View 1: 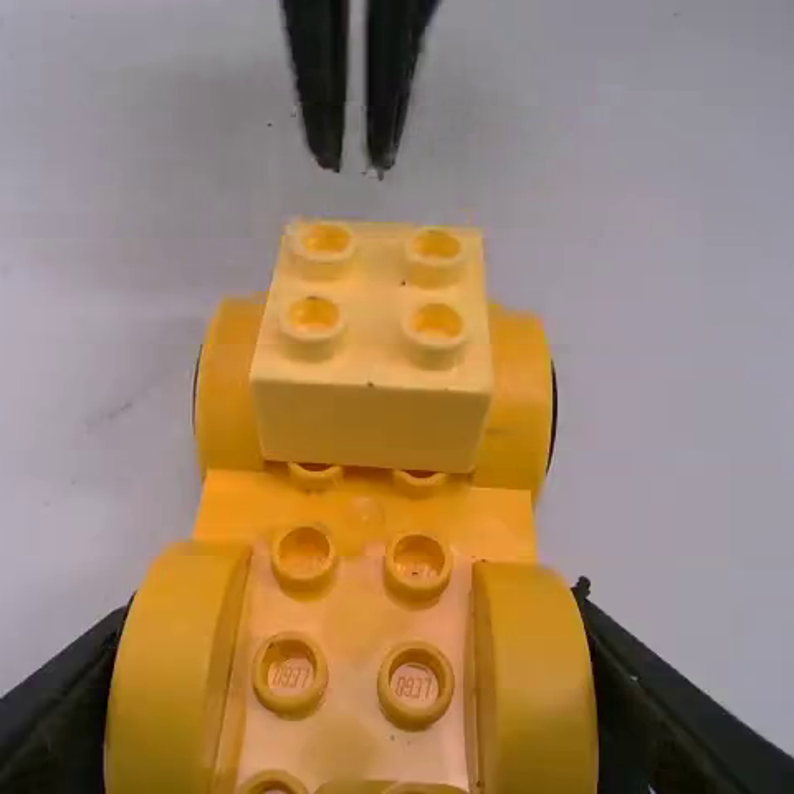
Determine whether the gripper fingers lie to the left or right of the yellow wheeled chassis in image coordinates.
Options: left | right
right
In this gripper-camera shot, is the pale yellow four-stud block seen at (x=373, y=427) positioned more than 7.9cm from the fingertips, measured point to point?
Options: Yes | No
No
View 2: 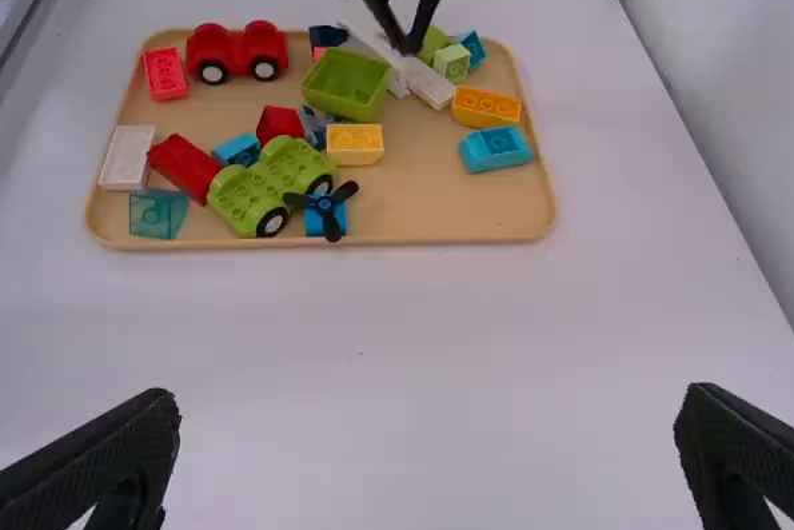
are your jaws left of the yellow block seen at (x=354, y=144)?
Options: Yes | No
No
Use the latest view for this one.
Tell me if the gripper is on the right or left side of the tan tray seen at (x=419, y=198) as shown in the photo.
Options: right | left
right
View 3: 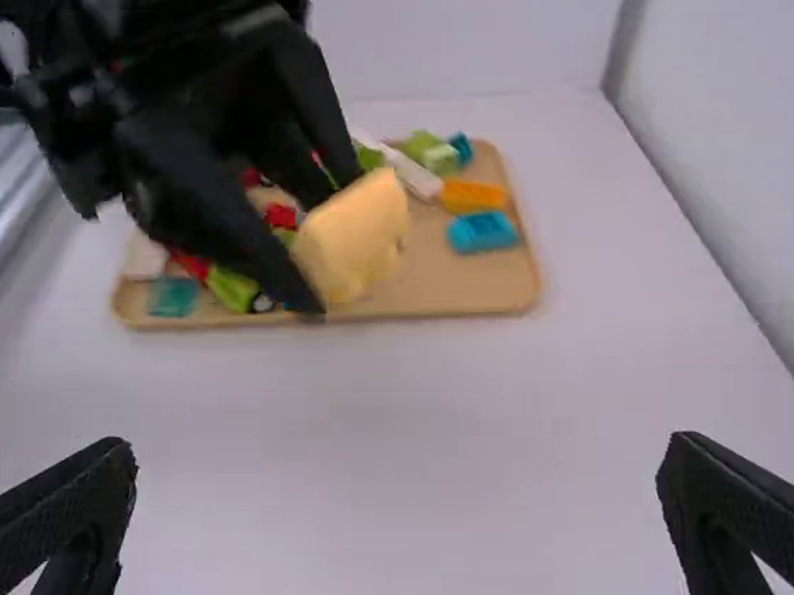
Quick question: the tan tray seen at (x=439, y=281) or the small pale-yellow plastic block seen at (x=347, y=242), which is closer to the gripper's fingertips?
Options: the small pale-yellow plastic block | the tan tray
the small pale-yellow plastic block
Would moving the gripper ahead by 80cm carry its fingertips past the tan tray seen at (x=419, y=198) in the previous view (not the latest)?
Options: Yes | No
Yes
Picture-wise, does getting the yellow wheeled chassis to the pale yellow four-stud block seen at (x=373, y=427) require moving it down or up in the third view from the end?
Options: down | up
up
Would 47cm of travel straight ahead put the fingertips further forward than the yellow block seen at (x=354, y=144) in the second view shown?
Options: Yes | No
Yes
